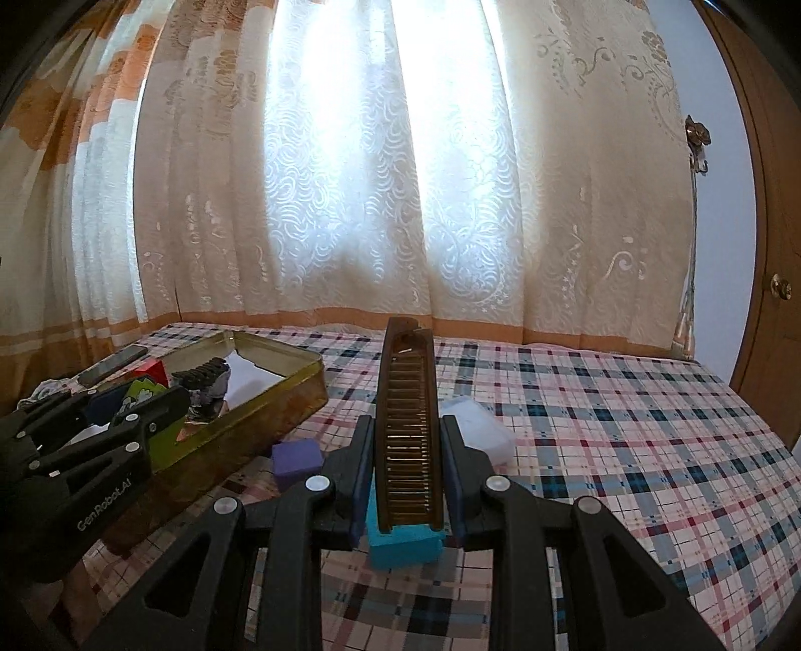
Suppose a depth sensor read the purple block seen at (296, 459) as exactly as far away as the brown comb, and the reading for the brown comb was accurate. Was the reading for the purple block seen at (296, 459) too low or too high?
Too low
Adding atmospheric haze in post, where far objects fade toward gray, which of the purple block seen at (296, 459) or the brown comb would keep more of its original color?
The brown comb
